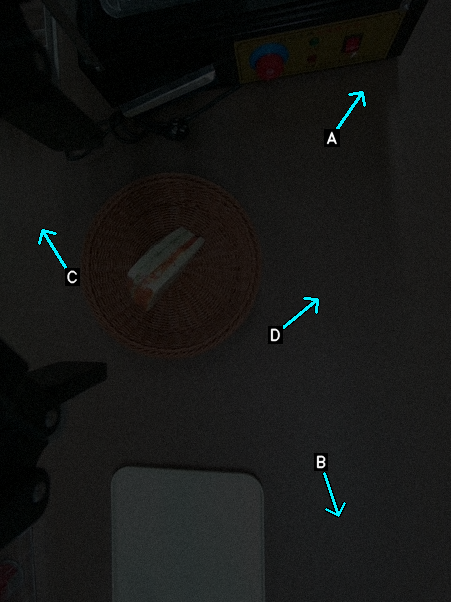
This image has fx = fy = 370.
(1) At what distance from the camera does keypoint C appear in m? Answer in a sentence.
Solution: The estimated depth of keypoint C from the camera is 0.669 m.
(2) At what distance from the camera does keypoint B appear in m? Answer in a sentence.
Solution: Relative to the camera, keypoint B sits at a depth of 0.583 m.
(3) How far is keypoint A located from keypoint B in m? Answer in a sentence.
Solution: Measured in 3D, the distance from keypoint A to keypoint B is 0.684 m.
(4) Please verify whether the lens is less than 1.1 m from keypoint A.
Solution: yep
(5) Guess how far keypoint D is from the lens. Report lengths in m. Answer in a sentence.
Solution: The distance between the camera and keypoint D comes out to 0.593 m.
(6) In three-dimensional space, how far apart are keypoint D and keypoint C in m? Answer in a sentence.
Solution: Between keypoint D and keypoint C, the distance is 0.507 m.
